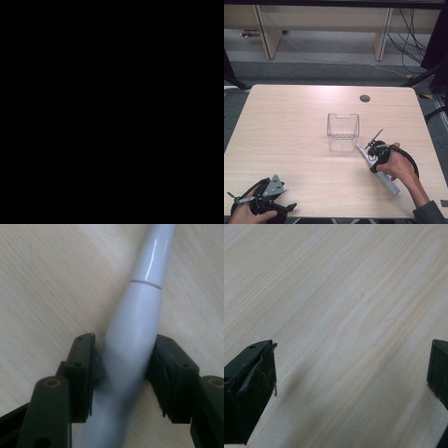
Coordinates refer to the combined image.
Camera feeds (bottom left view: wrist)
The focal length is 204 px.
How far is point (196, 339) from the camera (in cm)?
11.6
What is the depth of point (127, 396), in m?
0.088
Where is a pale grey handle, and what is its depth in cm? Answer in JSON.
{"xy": [134, 331], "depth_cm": 8.4}
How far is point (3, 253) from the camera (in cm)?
11.2
